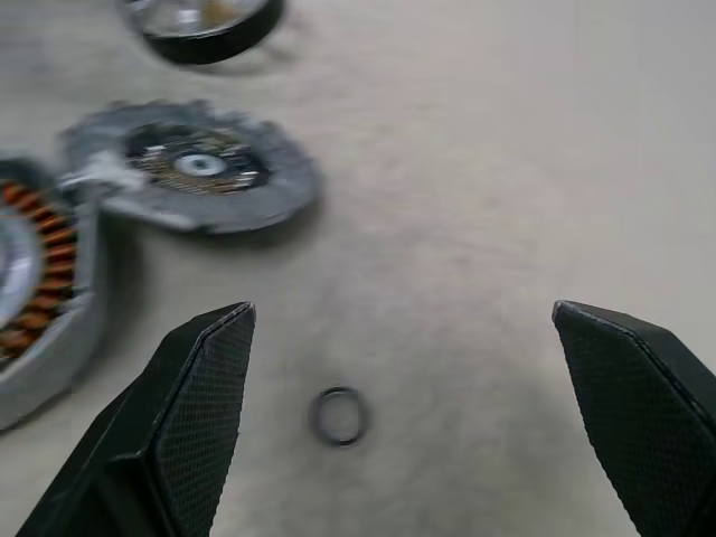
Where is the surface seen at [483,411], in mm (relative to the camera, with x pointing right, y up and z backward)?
(38, -41, -126)

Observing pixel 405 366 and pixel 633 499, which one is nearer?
pixel 633 499

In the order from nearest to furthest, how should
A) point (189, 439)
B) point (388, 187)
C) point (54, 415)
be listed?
point (189, 439), point (54, 415), point (388, 187)

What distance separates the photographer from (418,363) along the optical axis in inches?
5.25

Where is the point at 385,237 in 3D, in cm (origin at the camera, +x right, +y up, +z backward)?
(1.2, 1.1, -15.8)

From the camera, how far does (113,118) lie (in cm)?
15.5

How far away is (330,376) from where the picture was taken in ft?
0.409

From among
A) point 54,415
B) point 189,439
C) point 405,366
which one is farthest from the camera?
point 405,366

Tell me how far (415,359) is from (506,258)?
56 millimetres

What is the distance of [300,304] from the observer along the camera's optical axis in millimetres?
136

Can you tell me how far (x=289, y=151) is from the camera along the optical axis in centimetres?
16.8

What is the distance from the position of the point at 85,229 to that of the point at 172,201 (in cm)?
2.6

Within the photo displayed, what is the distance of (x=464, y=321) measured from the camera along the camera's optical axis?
0.474 feet

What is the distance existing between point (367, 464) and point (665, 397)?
7.2 cm

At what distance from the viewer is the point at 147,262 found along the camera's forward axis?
134mm

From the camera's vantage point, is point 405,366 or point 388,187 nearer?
point 405,366

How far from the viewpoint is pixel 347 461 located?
113 millimetres

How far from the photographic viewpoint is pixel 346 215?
16.0 centimetres

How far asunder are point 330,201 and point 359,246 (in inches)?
0.85

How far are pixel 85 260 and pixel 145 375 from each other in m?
0.072

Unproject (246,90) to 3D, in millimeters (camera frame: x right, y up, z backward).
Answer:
(-45, 76, -186)

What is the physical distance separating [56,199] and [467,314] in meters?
0.133

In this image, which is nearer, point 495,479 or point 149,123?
point 495,479
